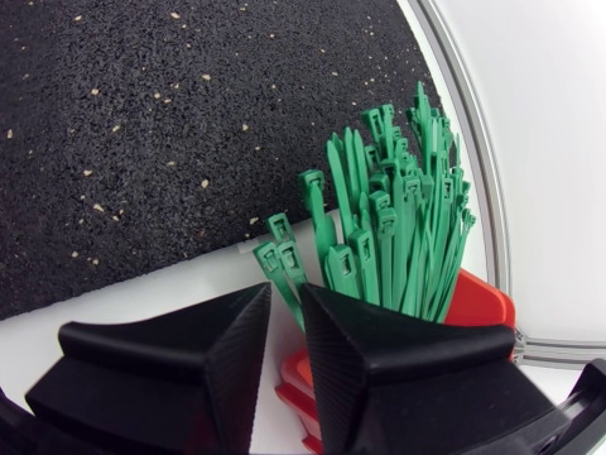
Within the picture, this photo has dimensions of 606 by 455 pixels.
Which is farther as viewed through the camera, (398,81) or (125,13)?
(398,81)

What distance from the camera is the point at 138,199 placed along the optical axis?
0.14m

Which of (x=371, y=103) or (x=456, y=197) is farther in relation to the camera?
(x=371, y=103)

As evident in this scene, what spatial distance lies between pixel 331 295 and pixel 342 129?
6.76 inches

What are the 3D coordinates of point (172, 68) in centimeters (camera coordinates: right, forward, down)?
(-8.2, 14.8, -10.0)

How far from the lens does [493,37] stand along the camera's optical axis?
0.32 metres

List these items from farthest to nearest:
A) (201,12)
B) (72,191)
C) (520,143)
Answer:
(520,143), (201,12), (72,191)

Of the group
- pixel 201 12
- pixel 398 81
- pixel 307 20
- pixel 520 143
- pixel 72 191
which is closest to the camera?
pixel 72 191

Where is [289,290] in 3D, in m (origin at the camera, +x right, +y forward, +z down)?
(-0.005, 0.119, 0.026)

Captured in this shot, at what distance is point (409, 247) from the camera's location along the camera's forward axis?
0.455ft

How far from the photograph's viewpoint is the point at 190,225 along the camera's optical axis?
0.15m

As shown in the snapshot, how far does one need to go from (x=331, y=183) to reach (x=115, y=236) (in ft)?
0.50

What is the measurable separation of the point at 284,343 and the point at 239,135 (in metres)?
0.15

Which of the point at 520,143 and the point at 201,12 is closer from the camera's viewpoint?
the point at 201,12

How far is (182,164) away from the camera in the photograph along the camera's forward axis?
0.15 m

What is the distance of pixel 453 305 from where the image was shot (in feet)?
0.64

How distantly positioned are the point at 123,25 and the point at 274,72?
0.12 meters

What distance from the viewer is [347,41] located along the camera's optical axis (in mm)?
237

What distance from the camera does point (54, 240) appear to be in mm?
110

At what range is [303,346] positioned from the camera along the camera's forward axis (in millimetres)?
208

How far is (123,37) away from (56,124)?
72mm

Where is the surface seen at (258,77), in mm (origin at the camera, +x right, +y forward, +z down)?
(-31, 182, -106)
